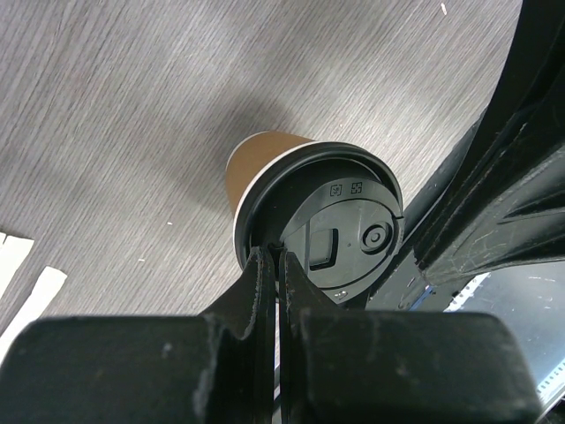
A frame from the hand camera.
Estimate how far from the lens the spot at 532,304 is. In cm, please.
Depth: 46.5 cm.
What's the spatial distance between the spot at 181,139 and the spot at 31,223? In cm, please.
My estimate is 10.8 cm.
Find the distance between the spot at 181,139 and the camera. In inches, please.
Its depth is about 8.9 in.
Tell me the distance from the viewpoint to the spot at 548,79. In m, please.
0.094 m or so.
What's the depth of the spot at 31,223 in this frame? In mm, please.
215 mm from the camera.
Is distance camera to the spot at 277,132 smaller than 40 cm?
yes
